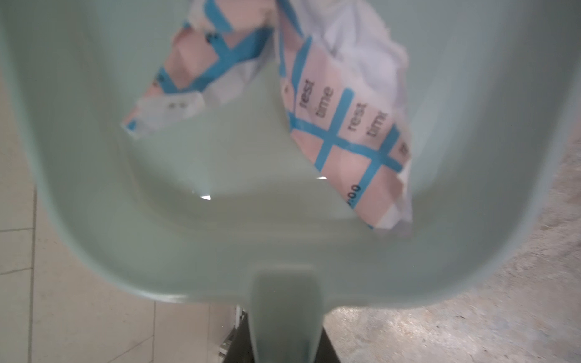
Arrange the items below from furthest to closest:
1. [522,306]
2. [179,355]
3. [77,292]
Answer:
[179,355], [522,306], [77,292]

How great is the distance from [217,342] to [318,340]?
19.06 inches

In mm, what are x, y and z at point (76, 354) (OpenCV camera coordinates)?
(-248, 188, 219)

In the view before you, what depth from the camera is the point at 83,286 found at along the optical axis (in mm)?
223

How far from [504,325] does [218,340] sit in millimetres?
488

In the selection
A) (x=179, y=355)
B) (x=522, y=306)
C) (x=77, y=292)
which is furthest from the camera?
(x=179, y=355)

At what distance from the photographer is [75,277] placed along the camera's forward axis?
21.6 centimetres

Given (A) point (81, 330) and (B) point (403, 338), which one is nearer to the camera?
(A) point (81, 330)

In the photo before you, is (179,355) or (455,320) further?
(179,355)

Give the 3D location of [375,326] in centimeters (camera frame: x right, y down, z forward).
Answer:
(13.7, 21.9, 33.9)

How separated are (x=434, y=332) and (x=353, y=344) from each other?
0.402 feet

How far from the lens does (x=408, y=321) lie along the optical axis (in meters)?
0.324

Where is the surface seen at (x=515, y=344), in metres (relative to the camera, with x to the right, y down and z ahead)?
(0.294, 0.199, 0.284)

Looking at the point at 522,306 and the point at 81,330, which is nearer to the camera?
the point at 81,330

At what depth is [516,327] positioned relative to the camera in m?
0.285

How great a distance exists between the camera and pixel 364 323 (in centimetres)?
34.5

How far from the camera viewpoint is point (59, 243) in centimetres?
20.4

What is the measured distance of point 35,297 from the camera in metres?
0.188

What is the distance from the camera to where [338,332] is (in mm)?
357

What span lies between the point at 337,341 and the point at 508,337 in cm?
22.8

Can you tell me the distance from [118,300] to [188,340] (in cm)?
18.3

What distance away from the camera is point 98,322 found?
0.236 meters

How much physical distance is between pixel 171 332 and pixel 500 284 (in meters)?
0.499
